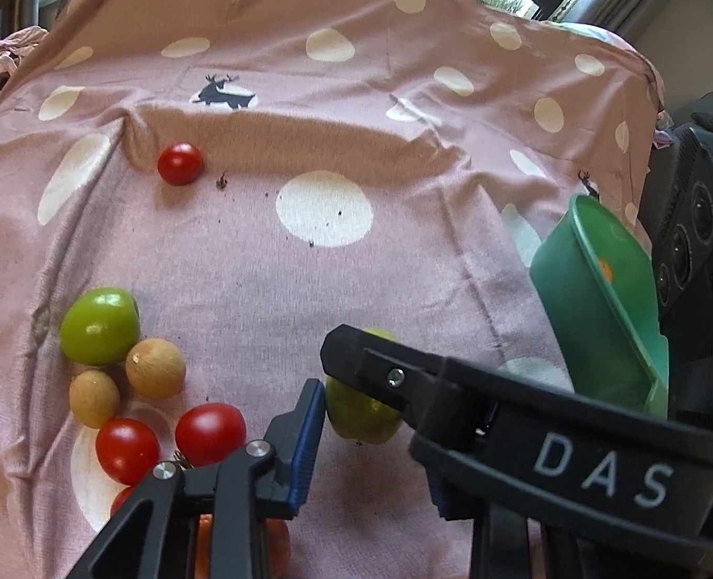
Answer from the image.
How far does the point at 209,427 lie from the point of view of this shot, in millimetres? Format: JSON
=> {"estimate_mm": 100}
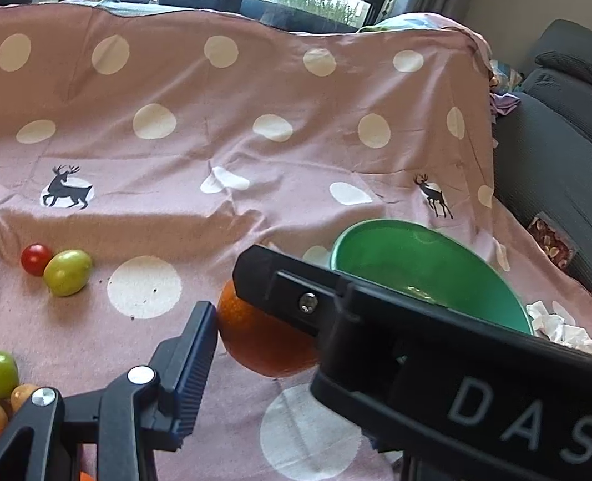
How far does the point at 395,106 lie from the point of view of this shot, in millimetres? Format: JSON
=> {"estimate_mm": 612}
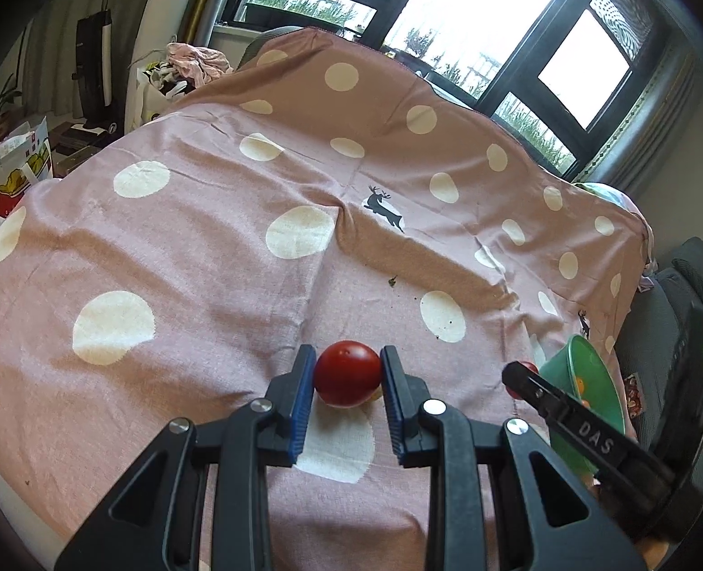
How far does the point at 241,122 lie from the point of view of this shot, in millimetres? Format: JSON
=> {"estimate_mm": 363}
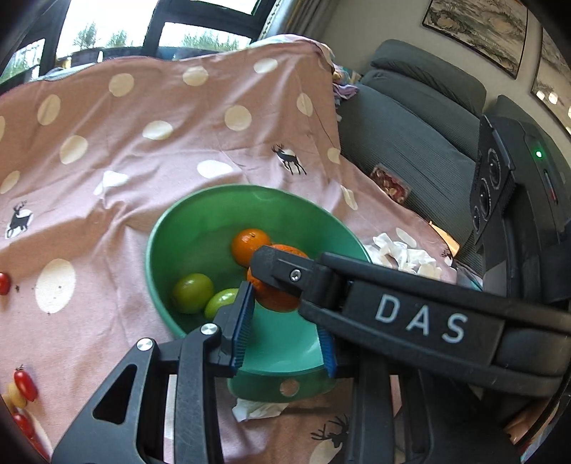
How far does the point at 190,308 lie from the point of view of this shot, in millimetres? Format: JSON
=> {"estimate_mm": 173}
